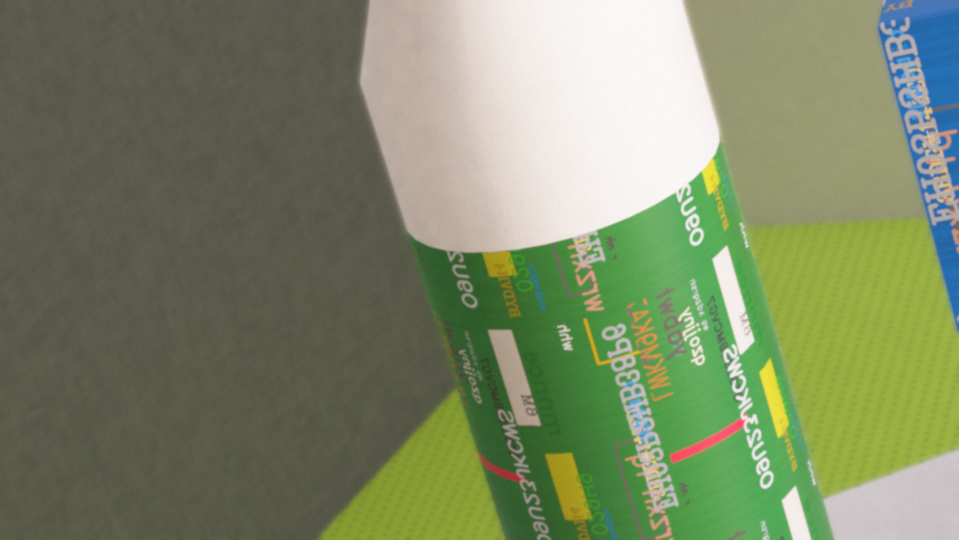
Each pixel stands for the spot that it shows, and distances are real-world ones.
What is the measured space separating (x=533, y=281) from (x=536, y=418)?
0.036 meters

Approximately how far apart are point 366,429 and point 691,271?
12.048 feet

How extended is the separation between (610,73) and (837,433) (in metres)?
3.492

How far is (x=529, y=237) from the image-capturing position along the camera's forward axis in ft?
3.015

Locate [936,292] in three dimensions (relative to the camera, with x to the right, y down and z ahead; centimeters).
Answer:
(51.5, 2.5, 462.6)

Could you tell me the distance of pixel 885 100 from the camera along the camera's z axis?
187.80 inches

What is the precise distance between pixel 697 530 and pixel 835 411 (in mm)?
3493

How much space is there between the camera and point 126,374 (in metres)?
4.217

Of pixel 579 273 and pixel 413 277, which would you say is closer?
pixel 579 273

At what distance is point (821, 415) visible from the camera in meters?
4.424

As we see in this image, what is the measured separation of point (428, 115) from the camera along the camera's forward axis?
2.999 feet

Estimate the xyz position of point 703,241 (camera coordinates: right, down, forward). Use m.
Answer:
(0.051, -0.007, 0.933)

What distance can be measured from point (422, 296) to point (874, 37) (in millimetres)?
601

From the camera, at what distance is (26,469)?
13.347 ft

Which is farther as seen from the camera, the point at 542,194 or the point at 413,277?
the point at 413,277

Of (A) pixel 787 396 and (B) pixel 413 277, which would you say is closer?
(A) pixel 787 396

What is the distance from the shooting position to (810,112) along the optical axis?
4.826 meters

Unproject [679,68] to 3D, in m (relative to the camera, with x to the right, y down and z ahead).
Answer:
(0.045, -0.045, 0.925)

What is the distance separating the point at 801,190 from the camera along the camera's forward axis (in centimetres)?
488.5

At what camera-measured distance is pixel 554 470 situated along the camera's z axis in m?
0.946

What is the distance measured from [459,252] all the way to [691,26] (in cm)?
393.4
